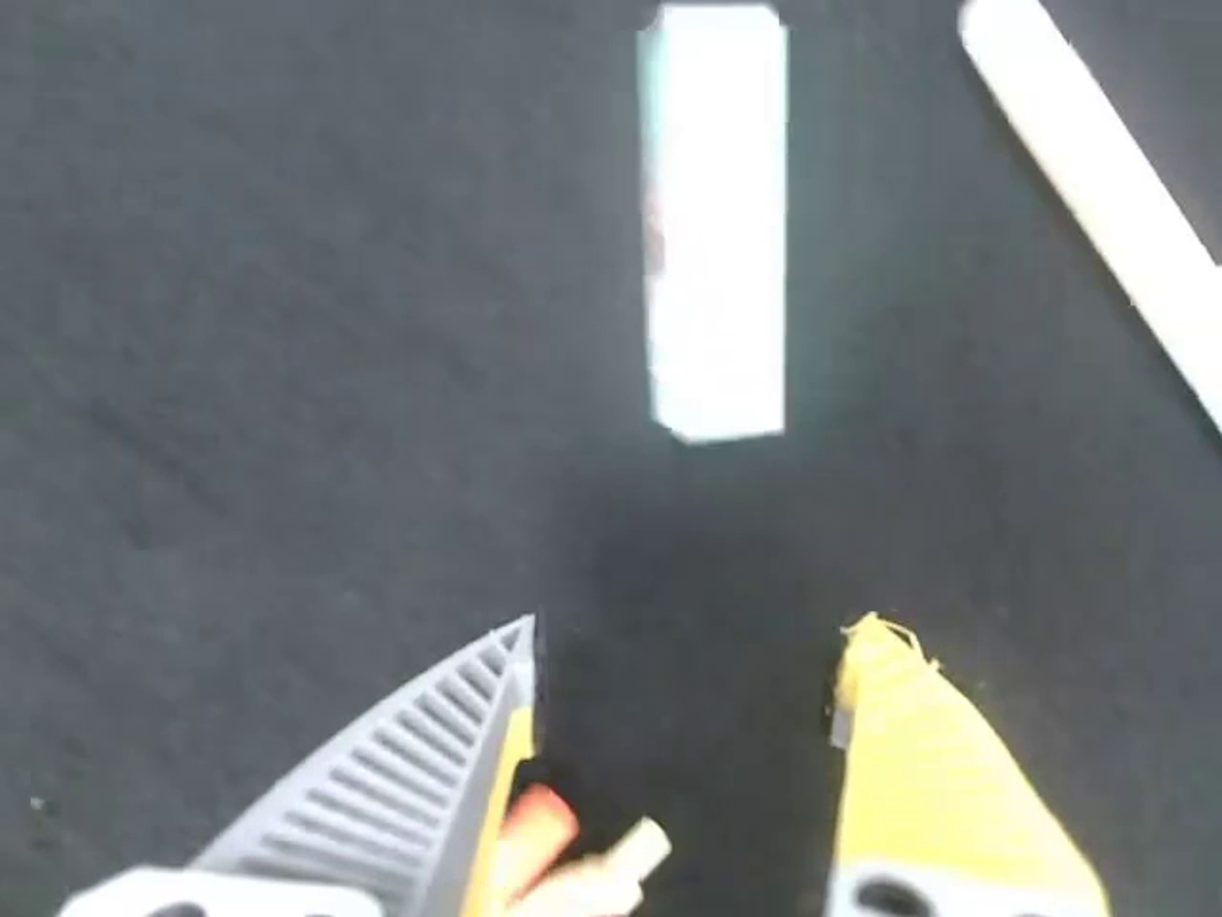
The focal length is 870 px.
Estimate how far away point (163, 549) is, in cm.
13.7
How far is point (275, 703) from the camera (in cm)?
14.6
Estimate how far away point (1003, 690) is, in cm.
17.1
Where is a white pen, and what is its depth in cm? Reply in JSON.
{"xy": [1098, 182], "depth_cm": 14.7}
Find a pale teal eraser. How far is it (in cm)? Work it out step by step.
Pixel: (716, 218)
Endpoints: (644, 222), (785, 222)
Apparent size = 785 - 644 = 141 px
Actual size ≈ 2.2 cm
Depth = focal length * actual size / apparent size = 870 * 2.2 / 141 = 13.6 cm
